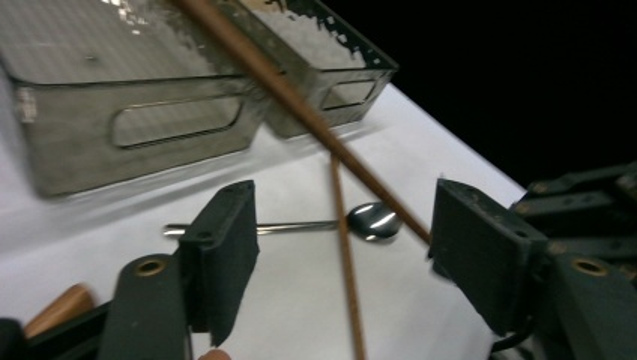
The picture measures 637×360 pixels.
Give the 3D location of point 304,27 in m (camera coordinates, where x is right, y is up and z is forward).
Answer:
(-0.019, 0.203, 0.431)

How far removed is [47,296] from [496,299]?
183 mm

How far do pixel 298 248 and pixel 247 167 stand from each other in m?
0.080

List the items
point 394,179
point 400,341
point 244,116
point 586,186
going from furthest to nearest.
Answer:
point 394,179, point 244,116, point 400,341, point 586,186

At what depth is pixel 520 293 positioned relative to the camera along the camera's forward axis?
72 mm

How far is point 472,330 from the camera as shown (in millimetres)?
248

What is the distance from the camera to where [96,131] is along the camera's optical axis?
0.163 m

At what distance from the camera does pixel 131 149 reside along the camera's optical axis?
0.612ft

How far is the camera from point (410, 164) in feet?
1.271

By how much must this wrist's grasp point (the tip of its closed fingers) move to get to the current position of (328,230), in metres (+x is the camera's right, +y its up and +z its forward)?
(-0.002, -0.032, 0.142)

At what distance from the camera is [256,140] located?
0.959ft

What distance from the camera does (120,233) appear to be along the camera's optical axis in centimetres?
18.3

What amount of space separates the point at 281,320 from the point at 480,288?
135 mm

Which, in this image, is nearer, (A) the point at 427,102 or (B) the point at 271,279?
(B) the point at 271,279

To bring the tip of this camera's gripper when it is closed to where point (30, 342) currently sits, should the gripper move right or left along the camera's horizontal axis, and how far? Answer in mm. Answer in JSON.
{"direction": "left", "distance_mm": 56}

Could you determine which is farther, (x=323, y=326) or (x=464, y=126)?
(x=464, y=126)

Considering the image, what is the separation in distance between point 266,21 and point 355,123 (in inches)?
8.42

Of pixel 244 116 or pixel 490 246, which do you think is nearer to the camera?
pixel 490 246

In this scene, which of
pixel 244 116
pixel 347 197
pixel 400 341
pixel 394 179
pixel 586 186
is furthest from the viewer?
pixel 394 179

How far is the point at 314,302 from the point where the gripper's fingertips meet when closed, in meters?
0.117

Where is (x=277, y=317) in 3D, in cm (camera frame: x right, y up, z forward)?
(-2.4, -8.0, 18.9)

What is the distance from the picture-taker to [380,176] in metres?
0.340

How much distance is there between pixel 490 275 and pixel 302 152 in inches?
9.62

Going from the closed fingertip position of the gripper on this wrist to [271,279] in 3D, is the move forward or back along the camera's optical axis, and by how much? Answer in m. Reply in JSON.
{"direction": "forward", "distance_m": 0.091}

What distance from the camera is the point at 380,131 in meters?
0.413

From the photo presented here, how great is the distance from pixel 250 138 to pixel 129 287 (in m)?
0.214

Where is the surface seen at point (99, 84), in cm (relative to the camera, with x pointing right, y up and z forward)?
(-9.9, 4.3, 14.6)
